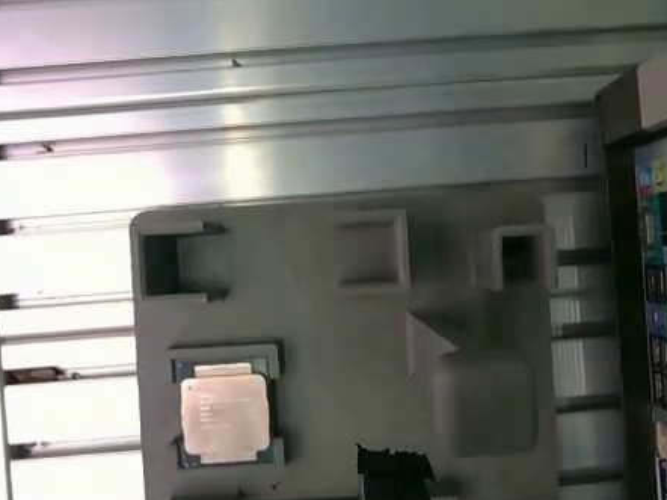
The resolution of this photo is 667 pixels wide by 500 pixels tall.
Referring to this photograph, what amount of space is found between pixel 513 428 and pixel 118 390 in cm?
22.2

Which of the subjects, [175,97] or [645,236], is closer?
[645,236]

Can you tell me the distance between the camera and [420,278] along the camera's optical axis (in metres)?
0.312

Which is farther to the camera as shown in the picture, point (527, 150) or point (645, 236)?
point (527, 150)

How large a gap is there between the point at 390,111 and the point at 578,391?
181 mm

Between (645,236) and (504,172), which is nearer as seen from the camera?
(645,236)

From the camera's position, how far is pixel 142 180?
31.8 cm

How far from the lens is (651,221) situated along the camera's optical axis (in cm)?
28.5

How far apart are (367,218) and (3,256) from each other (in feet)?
0.643

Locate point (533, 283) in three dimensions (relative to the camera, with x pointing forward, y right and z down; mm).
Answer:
(292, 99, 16)

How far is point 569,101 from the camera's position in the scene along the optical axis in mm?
316

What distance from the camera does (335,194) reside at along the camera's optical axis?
317mm

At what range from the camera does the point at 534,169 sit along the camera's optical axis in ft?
1.038

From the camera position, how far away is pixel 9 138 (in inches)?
12.61

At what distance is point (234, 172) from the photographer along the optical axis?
0.317m

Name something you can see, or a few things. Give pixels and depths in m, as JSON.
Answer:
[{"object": "cpu", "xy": [225, 413], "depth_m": 0.297}, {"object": "grey plastic tray", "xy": [329, 333], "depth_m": 0.311}]

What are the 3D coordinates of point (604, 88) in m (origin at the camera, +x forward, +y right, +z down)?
(0.292, 0.135, -0.081)

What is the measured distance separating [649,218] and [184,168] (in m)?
0.236
